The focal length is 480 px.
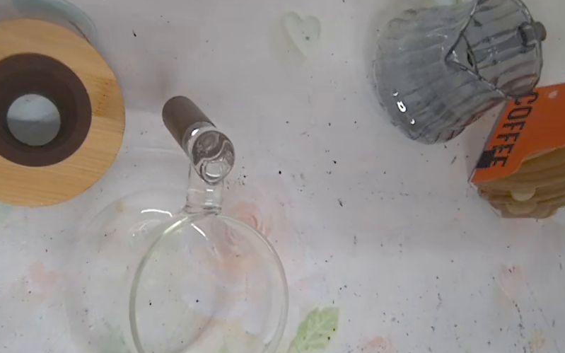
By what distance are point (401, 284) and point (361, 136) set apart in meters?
0.120

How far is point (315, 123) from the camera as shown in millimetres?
382

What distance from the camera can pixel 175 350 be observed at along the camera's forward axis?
1.009 feet

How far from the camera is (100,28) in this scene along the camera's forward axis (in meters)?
0.309

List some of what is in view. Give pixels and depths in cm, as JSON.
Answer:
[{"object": "carafe", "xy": [199, 306], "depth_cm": 31.9}]

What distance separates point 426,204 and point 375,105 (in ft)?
0.310

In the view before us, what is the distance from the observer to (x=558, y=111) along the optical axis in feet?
1.431

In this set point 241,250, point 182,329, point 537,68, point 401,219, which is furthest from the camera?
point 401,219

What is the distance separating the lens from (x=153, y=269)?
1.008 ft

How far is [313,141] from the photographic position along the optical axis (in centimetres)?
38.0

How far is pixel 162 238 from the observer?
0.308m

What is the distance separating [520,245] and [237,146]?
0.312m

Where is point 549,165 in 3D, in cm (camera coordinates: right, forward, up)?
(22.6, 42.4, 0.8)

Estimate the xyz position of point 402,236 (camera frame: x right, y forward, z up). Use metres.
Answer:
(0.100, 0.412, -0.048)

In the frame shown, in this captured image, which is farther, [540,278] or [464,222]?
[540,278]

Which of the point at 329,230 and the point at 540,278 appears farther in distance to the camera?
the point at 540,278

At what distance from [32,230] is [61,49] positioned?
102mm

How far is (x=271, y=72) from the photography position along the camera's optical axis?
36.9 centimetres
